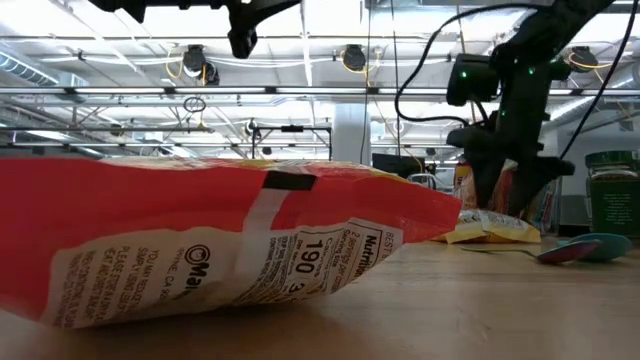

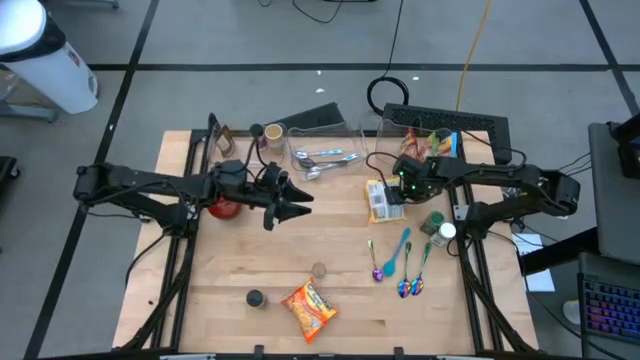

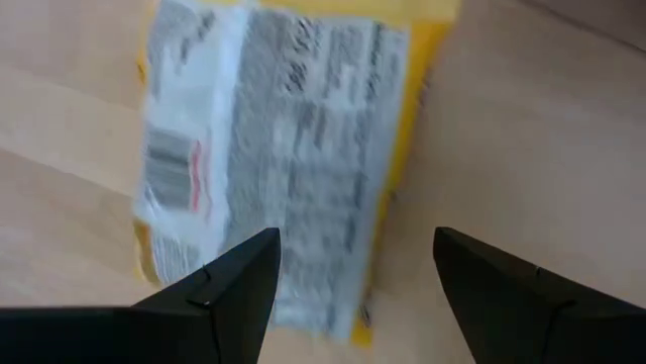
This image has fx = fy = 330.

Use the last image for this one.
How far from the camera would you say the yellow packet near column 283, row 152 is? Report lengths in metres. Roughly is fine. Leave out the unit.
0.11
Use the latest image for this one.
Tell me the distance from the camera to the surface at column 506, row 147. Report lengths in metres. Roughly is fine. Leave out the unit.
0.13
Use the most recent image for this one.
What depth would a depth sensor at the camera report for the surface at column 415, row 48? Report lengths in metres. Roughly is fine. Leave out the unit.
0.11
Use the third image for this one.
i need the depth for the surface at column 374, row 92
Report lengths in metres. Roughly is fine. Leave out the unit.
0.11
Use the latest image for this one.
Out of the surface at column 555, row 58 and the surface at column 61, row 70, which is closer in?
surface at column 555, row 58
